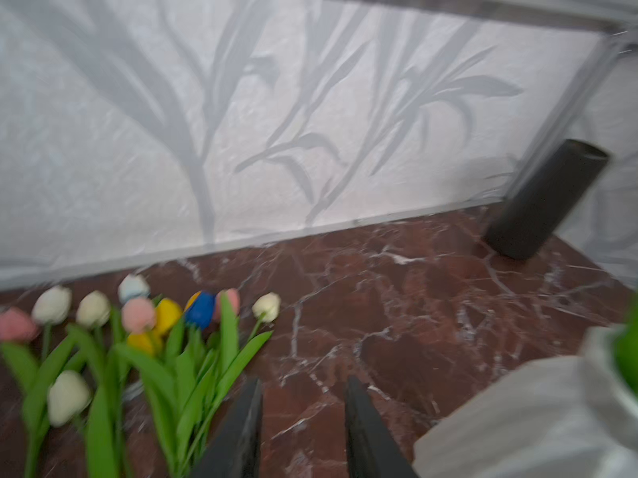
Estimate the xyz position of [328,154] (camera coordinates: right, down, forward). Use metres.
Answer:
(0.017, -0.146, 0.498)

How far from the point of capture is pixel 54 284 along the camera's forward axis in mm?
384

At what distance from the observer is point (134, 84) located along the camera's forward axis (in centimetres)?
31.8

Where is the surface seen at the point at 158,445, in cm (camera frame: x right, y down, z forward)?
(-17.3, 20.8, 27.8)

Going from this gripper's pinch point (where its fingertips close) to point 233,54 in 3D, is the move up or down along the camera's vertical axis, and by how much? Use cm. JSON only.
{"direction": "up", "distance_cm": 27.5}

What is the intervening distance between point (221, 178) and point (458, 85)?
1.528 ft

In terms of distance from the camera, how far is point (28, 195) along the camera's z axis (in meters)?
0.341

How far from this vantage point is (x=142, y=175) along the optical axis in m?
0.386

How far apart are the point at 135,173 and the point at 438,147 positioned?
1.907ft

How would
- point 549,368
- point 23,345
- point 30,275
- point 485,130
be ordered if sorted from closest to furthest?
1. point 549,368
2. point 23,345
3. point 30,275
4. point 485,130

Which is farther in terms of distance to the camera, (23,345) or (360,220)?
(360,220)

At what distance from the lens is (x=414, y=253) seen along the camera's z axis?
554 millimetres

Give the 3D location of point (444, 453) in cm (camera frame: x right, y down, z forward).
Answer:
(11.3, 18.3, 25.3)

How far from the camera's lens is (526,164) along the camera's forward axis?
0.747 m

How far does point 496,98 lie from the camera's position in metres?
0.576

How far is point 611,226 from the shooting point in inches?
25.04

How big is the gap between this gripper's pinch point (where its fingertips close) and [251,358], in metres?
0.294

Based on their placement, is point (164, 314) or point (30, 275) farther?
point (30, 275)

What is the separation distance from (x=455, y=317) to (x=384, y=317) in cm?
12.3

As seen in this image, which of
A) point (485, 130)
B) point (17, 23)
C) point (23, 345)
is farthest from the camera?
point (485, 130)

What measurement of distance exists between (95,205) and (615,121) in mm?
1002

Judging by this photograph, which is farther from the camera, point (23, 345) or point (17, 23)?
point (23, 345)

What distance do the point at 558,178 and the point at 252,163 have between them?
525 mm

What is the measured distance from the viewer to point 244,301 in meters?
0.416

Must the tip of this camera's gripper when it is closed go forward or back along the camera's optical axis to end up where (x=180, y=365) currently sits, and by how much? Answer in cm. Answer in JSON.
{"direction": "forward", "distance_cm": 20.0}

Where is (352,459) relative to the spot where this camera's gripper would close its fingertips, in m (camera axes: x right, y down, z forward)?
(0.017, 0.012, -0.012)

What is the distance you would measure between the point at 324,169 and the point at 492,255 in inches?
15.44
